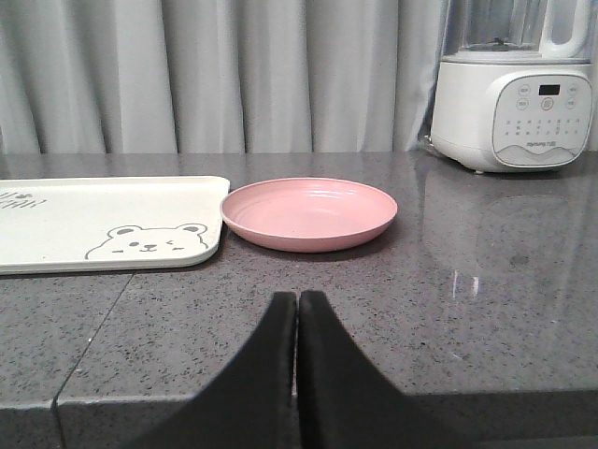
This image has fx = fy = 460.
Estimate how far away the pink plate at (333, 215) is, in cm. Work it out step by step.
Actual span: about 18.8 cm
Edge pixels: (222, 215), (394, 215)
Span in the image = 394 - 222 = 172 px
Depth = focal length * actual span / span in the image = 460 * 18.8 / 172 = 50.3 cm
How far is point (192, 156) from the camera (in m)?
0.864
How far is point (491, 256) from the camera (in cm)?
46.0
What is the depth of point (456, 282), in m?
0.410
